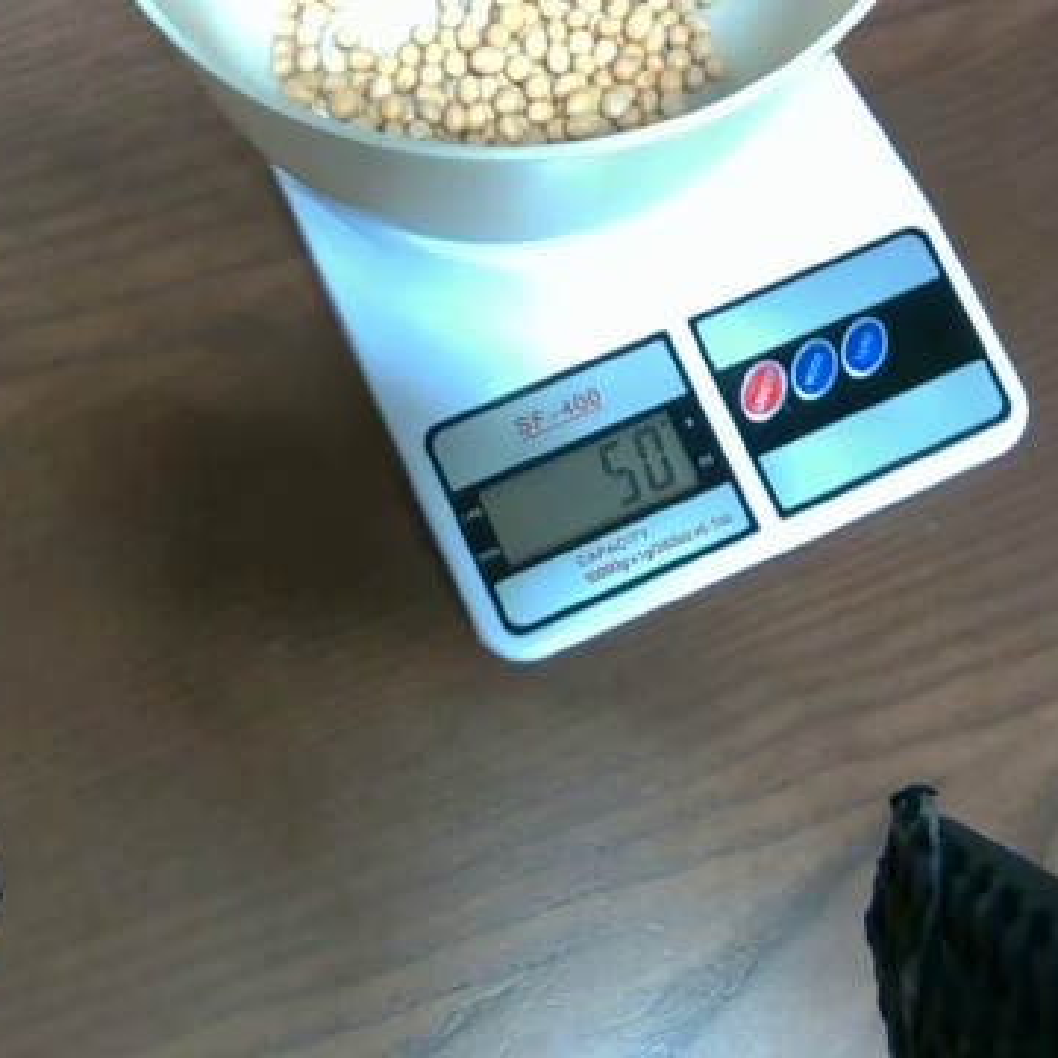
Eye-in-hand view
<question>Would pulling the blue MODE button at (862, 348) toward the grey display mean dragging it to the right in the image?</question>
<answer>no</answer>
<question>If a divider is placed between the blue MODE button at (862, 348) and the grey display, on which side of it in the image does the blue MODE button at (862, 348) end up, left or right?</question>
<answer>right</answer>
